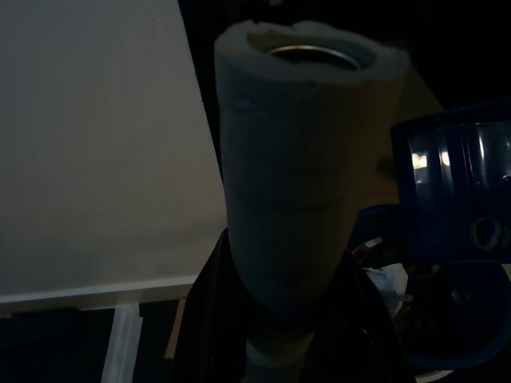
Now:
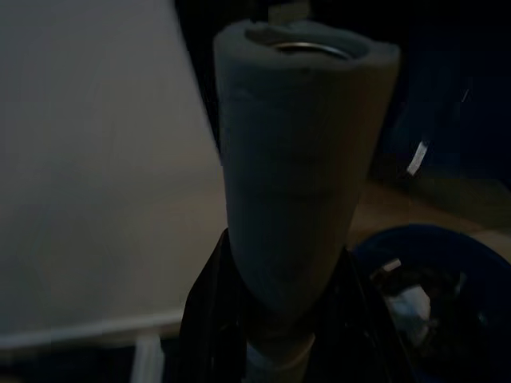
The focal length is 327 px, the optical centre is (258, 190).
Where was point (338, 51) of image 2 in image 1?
on the gripper
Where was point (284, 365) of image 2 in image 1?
on the gripper
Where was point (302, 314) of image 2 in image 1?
on the gripper
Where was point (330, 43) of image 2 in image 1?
on the gripper
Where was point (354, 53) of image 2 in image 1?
on the gripper
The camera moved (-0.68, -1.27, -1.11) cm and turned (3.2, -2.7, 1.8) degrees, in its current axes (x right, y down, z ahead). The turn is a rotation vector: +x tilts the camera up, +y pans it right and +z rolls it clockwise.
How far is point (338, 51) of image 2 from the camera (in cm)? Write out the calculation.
Same point in image 1: it moves with the camera, so can't triangulate
Depth by eye ~ 6.5 cm
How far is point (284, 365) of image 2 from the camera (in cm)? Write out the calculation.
Same point in image 1: it moves with the camera, so can't triangulate
Depth by eye ~ 8.9 cm
